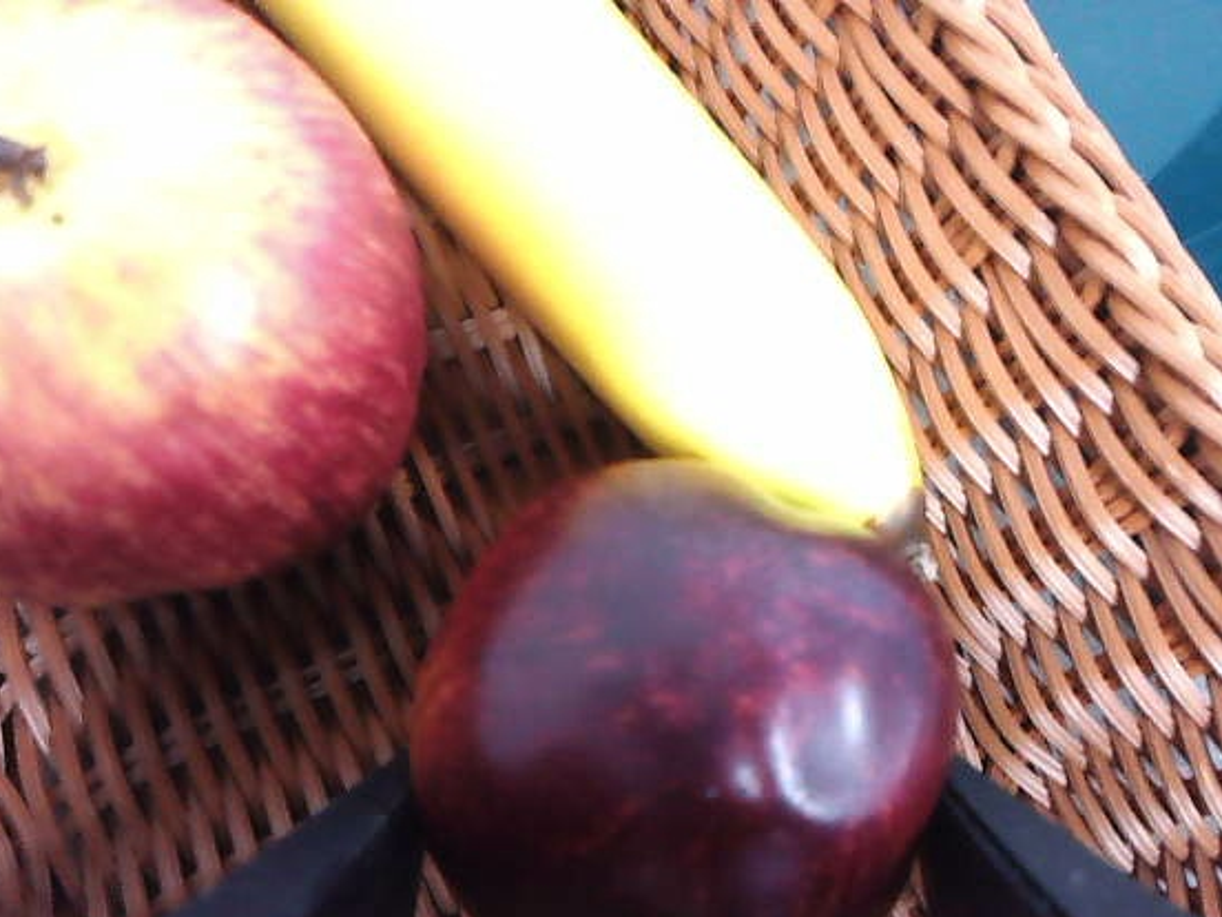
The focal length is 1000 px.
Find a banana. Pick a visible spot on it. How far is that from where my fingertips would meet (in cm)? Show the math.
Where the fingertips would meet: at (682, 774), depth ~ 12.3 cm
Banana: at (616, 246), depth ~ 12.9 cm
Forward = object depth - fingertip depth = 12.9 - 12.3 = 0.6 cm
Right of the fingertips ~ -0.8 cm
Down from the fingertips ~ -6.6 cm
Total distance = sqrt(forward**2 + right**2 + down**2) = sqrt(0.6**2 + (-0.8)**2 + (-6.6)**2) = 6.7 cm
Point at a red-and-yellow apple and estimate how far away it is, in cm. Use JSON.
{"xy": [160, 291], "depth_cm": 9.7}
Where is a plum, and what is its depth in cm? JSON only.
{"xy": [685, 738], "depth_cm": 8.8}
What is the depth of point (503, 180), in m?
0.131
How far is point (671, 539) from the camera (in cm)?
10.0
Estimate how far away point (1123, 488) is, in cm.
13.0
